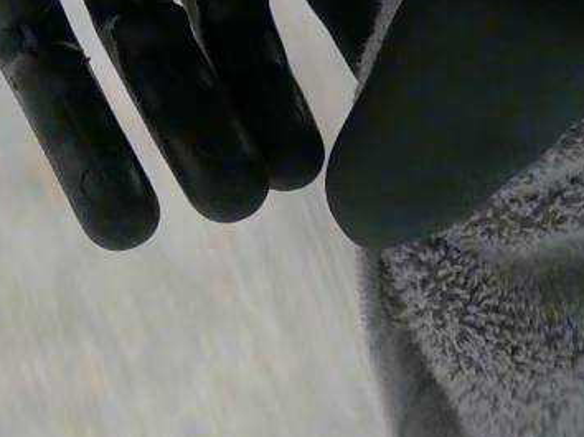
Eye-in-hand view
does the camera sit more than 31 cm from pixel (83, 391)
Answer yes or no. Yes.
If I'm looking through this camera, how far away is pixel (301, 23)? 70.4 cm.
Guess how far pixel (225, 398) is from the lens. 66.1 cm.
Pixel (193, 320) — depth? 66.2 cm.
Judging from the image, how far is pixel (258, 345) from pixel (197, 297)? 8.1 cm.
